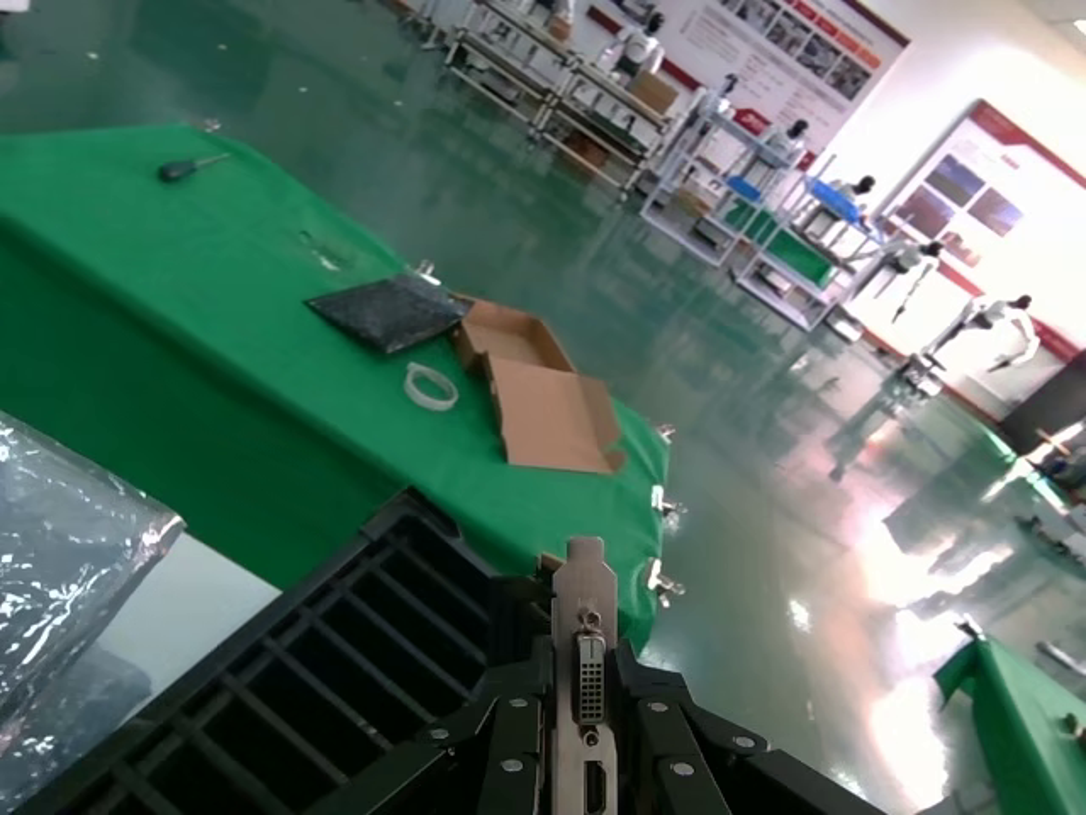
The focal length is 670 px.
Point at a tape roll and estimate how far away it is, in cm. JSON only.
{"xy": [416, 372], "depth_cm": 109.7}
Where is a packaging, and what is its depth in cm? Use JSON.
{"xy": [555, 411], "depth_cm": 119.4}
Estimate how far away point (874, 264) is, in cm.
614.7
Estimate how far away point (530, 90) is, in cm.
590.9
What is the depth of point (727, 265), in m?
6.293
